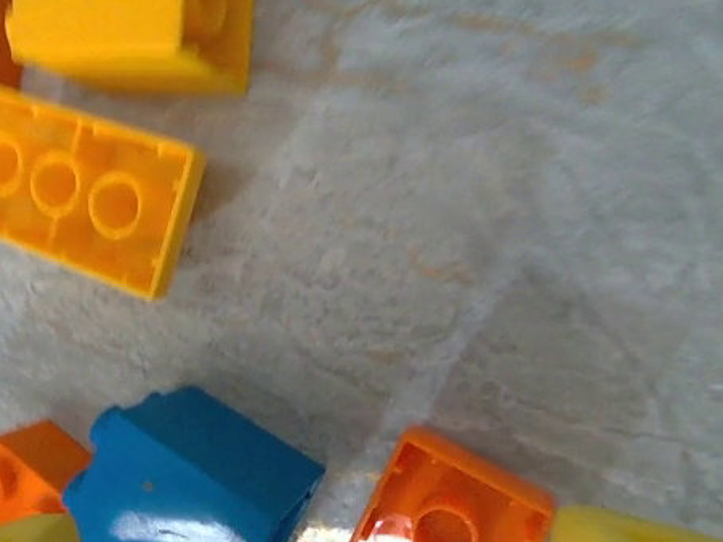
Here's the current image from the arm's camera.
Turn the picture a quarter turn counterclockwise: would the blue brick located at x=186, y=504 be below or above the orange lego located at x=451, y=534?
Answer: below
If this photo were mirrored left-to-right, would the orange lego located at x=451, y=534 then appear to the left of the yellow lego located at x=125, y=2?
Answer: yes
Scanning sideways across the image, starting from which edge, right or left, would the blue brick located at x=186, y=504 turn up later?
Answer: right
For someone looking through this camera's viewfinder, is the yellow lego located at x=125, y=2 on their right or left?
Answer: left
